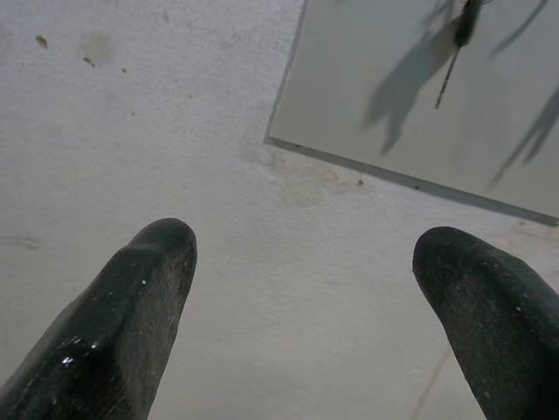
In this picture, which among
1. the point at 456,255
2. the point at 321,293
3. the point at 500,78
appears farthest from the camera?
the point at 321,293

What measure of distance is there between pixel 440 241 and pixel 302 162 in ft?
0.738

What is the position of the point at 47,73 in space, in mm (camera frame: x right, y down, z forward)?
(-182, -106, 274)

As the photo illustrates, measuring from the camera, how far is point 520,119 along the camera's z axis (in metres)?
0.300

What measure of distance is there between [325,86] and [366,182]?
9.3 centimetres

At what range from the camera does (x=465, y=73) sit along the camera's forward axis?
281 millimetres

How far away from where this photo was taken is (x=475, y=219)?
340 mm

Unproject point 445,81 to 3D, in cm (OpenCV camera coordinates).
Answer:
(13.3, -10.3, 28.4)

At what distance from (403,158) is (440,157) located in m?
0.033

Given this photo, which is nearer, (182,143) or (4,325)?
(182,143)

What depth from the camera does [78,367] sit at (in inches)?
2.08

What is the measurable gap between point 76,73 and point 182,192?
123 millimetres

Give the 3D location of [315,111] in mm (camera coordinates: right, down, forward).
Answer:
(28, -80, 292)

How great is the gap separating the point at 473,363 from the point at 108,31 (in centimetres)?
30.5

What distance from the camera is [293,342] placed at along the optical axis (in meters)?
0.397

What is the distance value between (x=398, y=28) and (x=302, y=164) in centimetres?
12.9

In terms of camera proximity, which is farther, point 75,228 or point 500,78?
point 75,228

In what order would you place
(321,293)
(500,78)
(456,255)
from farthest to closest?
(321,293) → (500,78) → (456,255)

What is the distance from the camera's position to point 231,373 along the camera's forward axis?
41.2cm

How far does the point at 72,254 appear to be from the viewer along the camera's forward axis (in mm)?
340

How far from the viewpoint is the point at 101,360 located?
55 mm

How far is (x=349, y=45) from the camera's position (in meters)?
0.272

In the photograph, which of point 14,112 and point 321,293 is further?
point 321,293
